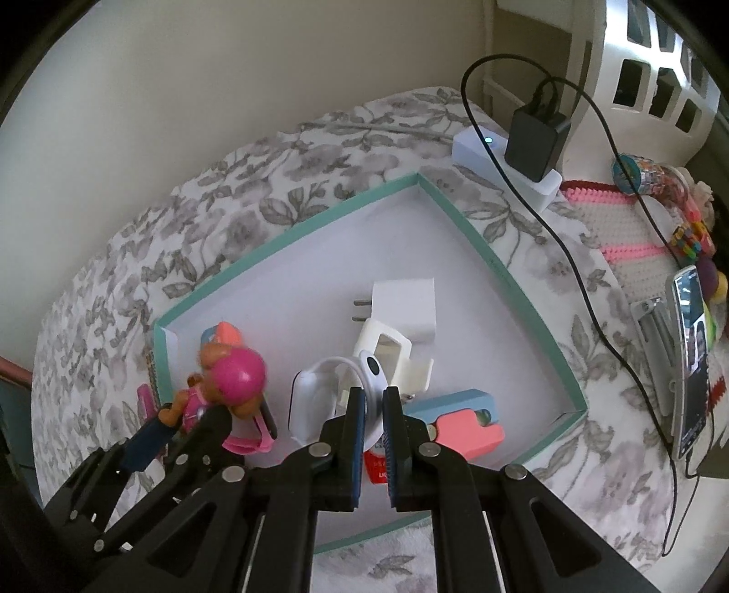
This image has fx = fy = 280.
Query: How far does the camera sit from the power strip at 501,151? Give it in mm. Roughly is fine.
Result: 222 millimetres
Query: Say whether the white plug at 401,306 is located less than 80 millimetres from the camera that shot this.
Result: No
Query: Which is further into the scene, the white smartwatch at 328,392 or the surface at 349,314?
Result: The surface at 349,314
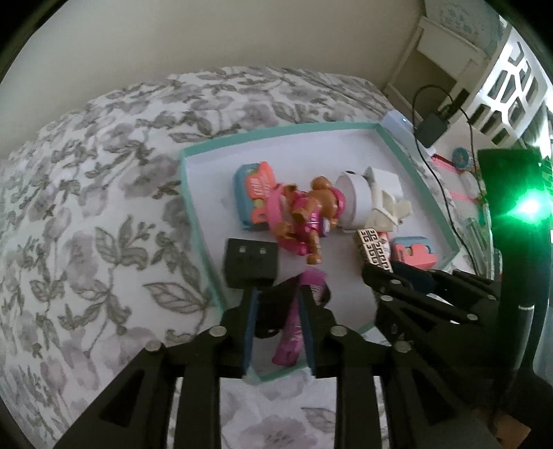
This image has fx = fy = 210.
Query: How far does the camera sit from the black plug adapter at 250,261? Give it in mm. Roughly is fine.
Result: 141 millimetres
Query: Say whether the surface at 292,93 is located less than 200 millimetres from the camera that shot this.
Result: No
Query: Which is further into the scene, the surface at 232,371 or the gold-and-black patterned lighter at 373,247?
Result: The gold-and-black patterned lighter at 373,247
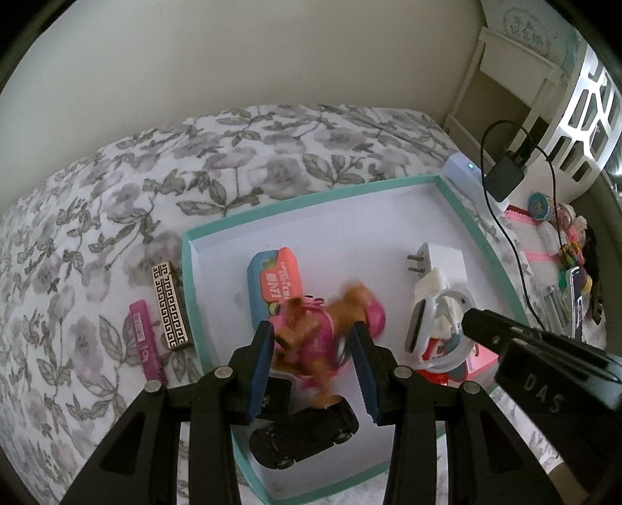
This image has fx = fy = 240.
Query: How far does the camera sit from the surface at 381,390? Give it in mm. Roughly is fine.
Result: 73 millimetres
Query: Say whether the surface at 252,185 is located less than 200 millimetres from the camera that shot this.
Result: No
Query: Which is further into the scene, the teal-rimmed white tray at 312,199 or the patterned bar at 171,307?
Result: The teal-rimmed white tray
